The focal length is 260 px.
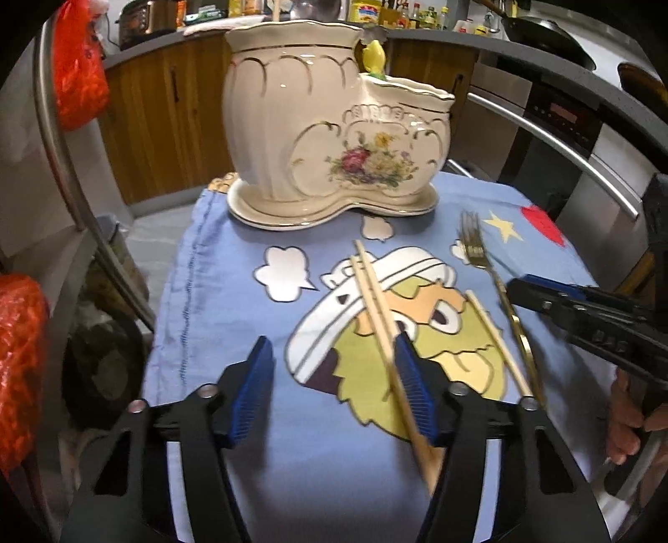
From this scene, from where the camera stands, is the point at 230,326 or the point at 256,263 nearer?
the point at 230,326

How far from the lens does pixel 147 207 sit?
940mm

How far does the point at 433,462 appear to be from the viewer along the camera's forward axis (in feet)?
0.32

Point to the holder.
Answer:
[326,125]

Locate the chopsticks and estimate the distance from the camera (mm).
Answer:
[378,309], 160 mm

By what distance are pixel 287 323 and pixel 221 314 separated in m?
0.04

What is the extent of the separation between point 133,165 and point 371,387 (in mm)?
1191

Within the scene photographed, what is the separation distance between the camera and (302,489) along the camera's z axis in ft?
0.29

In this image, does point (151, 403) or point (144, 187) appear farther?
point (144, 187)

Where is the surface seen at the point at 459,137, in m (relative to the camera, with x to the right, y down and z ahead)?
(0.357, -0.397, 0.597)

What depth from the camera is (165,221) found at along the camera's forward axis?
954 millimetres

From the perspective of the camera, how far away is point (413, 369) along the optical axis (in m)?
0.09

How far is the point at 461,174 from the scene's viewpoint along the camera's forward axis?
1.934 feet

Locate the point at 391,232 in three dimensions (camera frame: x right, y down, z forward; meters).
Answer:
(0.047, -0.036, 0.208)

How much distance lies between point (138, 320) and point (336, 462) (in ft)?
2.09

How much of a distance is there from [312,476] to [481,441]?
82 mm

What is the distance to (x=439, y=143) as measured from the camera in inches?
6.11

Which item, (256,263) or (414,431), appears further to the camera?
(256,263)

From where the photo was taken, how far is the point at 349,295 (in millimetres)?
165
